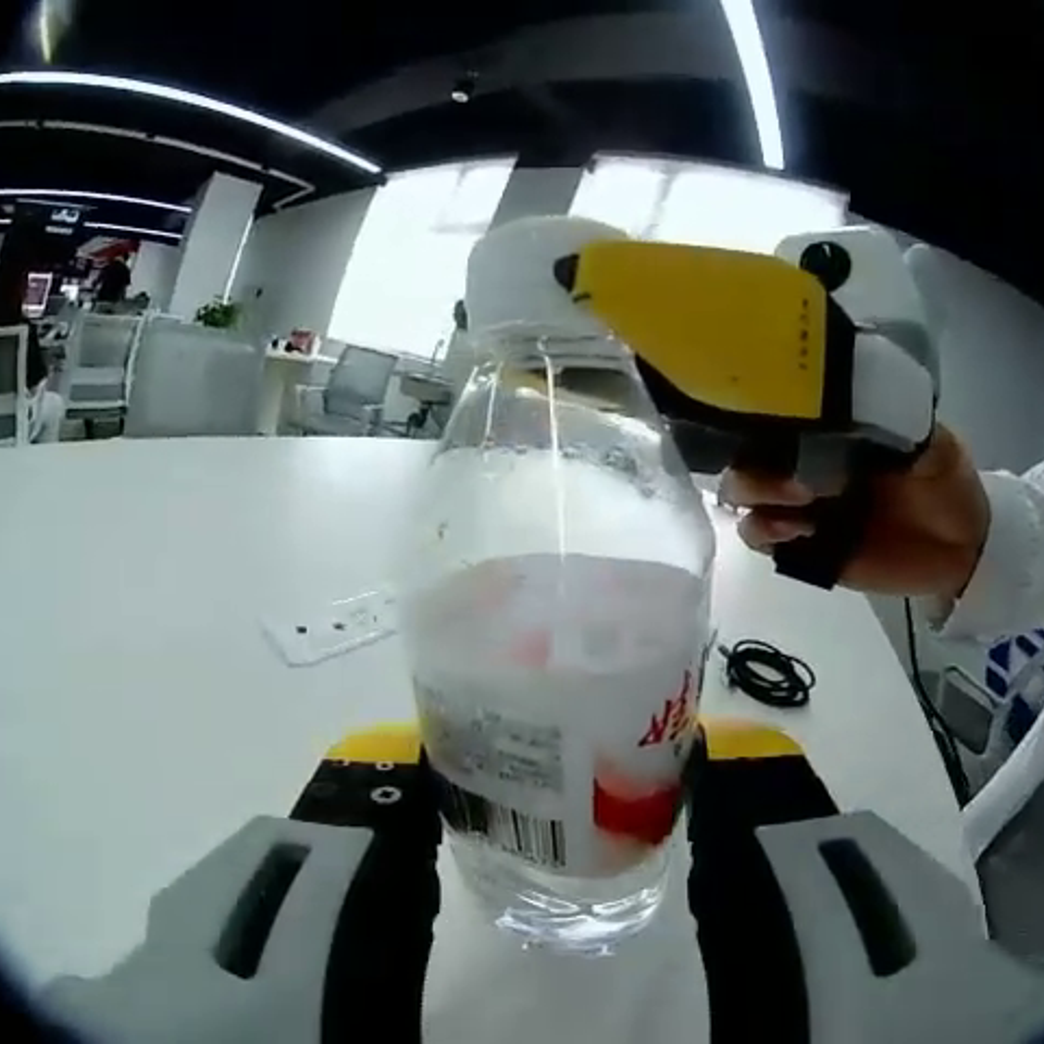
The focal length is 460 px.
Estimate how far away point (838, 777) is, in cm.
30.8
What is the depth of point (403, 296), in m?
3.354
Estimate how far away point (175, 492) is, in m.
0.411
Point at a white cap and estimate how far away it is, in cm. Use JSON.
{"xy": [514, 288], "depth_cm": 6.2}
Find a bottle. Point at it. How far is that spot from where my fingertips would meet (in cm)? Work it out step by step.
Where the fingertips would meet: pixel (555, 693), depth ≈ 12.4 cm
Bottle: pixel (557, 570), depth ≈ 6.7 cm
Forward = object depth - fingertip depth = 6.7 - 12.4 = -5.7 cm
Right of the fingertips ≈ 0.2 cm
Down from the fingertips ≈ -4.2 cm
Total distance = √(forward² + right² + down²) = √((-5.7)² + 0.2² + (-4.2)²) = 7.1 cm
